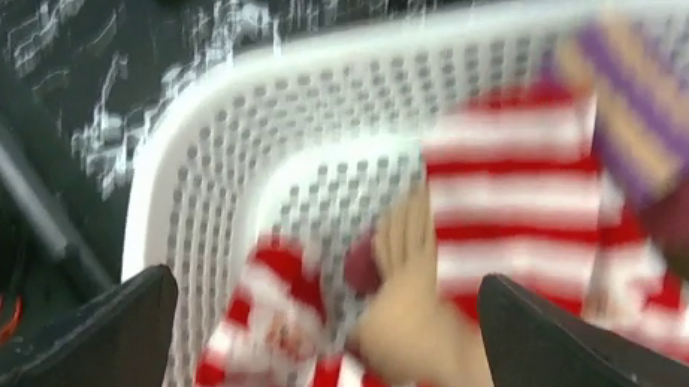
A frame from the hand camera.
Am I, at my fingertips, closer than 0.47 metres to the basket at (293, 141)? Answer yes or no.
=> Yes.
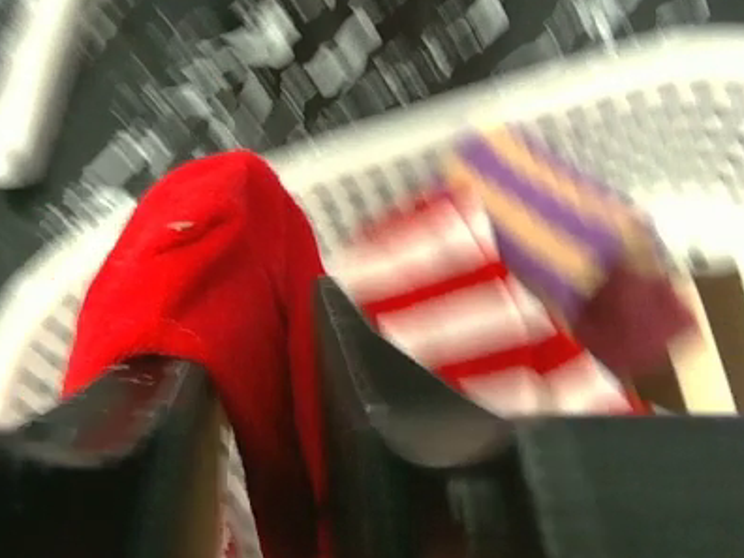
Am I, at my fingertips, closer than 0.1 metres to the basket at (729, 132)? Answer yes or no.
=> No.
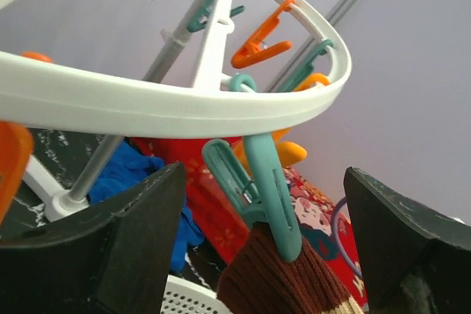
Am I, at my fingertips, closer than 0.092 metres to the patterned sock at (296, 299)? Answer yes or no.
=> Yes.
